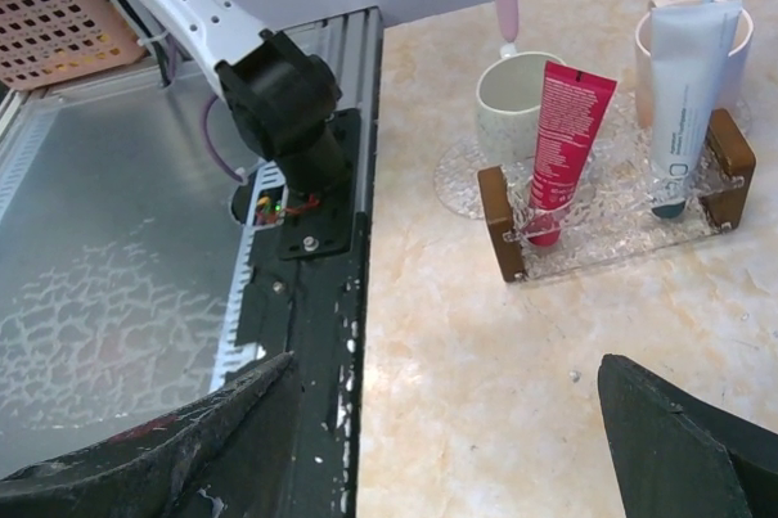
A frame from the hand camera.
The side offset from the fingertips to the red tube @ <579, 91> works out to 7 cm right.
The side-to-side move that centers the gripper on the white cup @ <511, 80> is 4 cm right.
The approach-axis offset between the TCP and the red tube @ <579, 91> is 24 cm.
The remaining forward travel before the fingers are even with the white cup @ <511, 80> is 37 cm.
